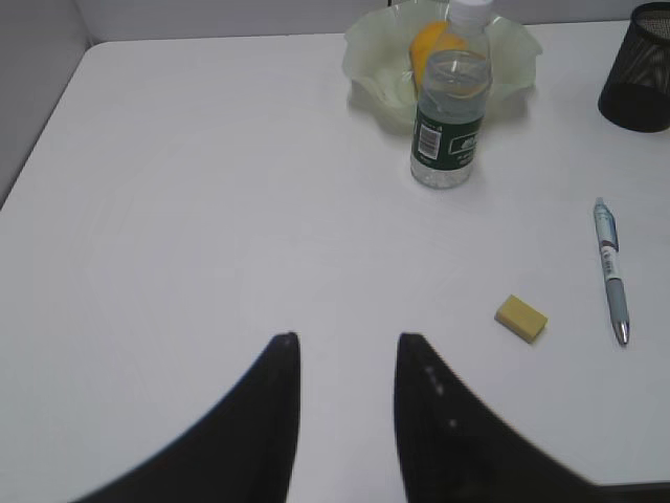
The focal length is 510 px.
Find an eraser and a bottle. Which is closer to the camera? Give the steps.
Eraser: at (522, 318), depth ≈ 38.5 cm
Bottle: at (450, 116), depth ≈ 42.9 cm
Compare the depths: 38.5 < 42.9
Answer: eraser
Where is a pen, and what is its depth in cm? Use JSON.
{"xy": [609, 272], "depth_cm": 41.3}
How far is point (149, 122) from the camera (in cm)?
57.3
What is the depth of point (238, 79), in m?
0.623
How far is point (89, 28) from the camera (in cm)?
67.1
